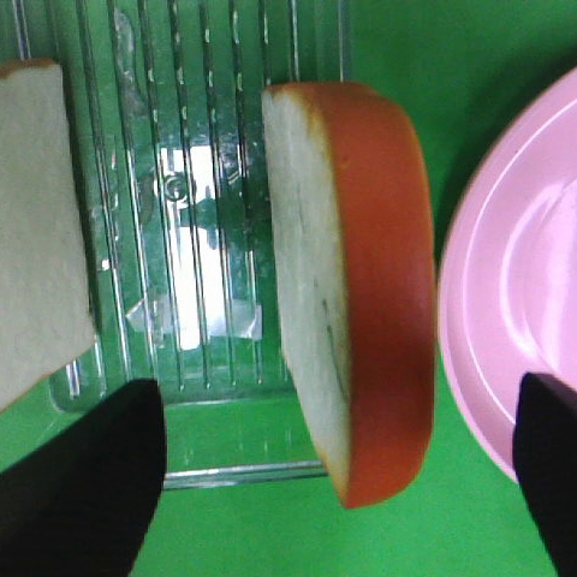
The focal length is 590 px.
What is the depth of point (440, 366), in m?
0.266
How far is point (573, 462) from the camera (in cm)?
9.6
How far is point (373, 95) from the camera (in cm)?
13.0
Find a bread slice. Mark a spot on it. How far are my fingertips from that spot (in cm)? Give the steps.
Where the fingertips would meet: at (337, 418), depth ≈ 12.1 cm
Bread slice: at (23, 321), depth ≈ 19.2 cm
Forward = object depth - fingertip depth = 19.2 - 12.1 = 7.1 cm
Right of the fingertips ≈ -10.1 cm
Down from the fingertips ≈ -1.3 cm
Distance = √(forward² + right² + down²) = √(7.1² + (-10.1)² + (-1.3)²) = 12.4 cm
